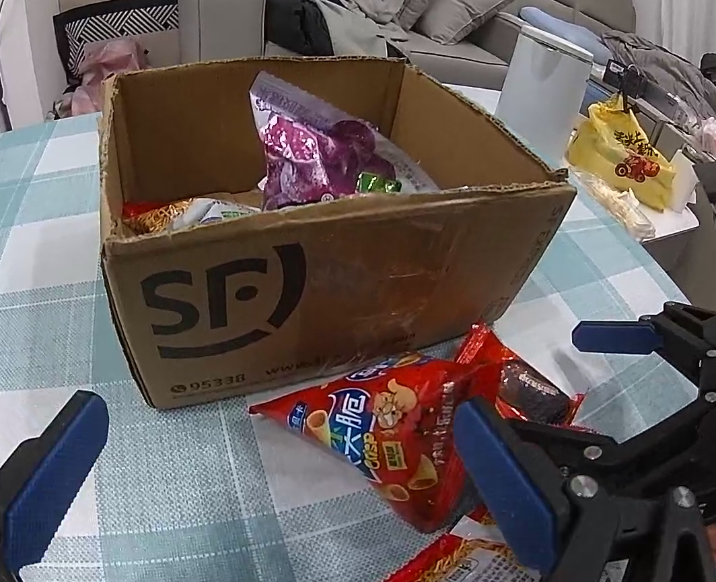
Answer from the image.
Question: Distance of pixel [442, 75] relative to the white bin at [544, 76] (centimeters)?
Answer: 114.1

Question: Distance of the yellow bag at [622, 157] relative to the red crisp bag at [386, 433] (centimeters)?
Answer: 95.6

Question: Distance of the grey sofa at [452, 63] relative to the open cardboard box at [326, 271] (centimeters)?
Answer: 185.5

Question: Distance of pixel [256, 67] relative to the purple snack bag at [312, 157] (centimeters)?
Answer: 14.3

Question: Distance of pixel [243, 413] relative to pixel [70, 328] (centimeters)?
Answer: 13.2

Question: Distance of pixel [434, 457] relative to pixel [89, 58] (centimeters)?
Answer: 243.3

